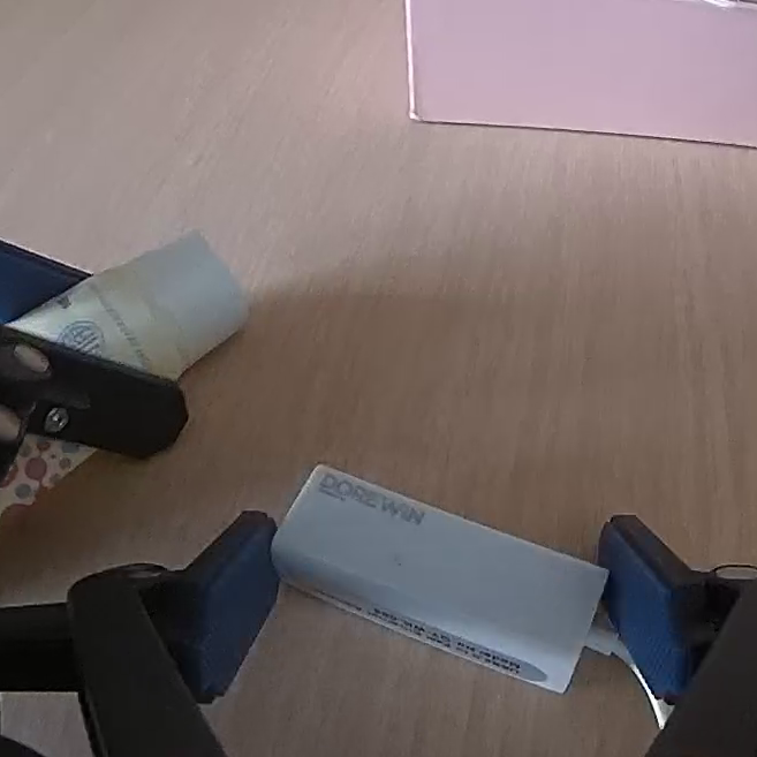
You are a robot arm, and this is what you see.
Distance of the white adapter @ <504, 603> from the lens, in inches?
5.2 in
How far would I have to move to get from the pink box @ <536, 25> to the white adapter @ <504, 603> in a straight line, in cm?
16.8 cm
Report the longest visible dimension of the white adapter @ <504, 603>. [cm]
5.3 cm
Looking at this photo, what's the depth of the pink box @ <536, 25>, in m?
0.236 m
